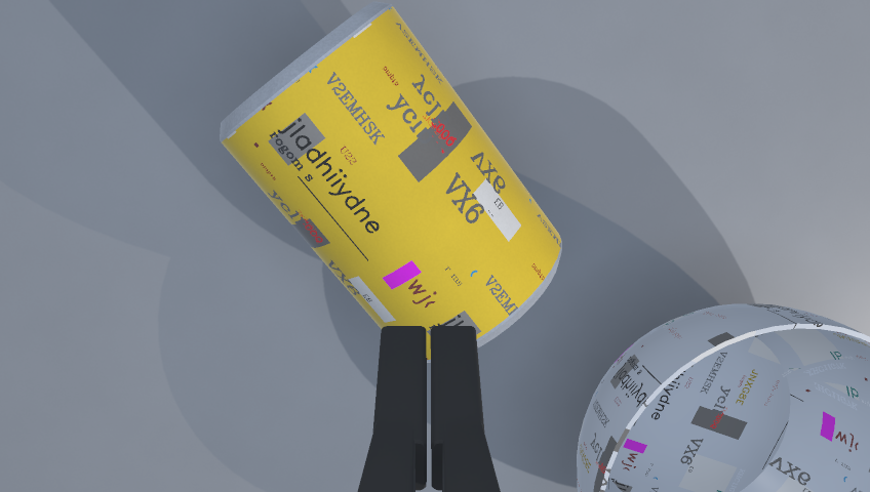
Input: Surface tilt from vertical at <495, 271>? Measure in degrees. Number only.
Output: 74
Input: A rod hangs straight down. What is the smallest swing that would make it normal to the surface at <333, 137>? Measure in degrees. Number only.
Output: 6
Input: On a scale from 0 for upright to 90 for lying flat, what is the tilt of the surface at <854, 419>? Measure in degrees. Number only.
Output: 23
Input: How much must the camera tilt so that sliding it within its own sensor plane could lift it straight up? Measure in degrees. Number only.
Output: 74
